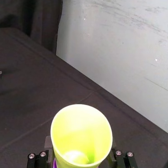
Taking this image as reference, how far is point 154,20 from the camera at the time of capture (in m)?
0.611

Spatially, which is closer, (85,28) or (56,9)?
(56,9)

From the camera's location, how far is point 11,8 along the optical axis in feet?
2.398

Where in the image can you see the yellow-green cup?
[79,128]

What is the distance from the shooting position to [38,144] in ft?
1.115

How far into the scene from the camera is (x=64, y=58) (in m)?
1.058

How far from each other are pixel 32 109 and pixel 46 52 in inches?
12.12

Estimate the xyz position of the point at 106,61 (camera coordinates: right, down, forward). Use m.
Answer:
(0.111, -0.108, 0.825)

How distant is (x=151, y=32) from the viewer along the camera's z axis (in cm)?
63.0

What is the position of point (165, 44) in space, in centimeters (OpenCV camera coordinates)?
(28.7, -13.8, 61.0)

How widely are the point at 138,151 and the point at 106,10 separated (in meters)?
0.596

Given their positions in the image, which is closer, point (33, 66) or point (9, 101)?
point (9, 101)

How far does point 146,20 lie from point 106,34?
0.190 m

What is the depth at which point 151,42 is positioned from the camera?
0.643 metres

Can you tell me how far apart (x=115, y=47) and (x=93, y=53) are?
0.144 m

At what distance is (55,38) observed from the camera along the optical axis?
0.828m

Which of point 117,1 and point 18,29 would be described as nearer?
point 117,1

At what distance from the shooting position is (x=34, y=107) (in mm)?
417
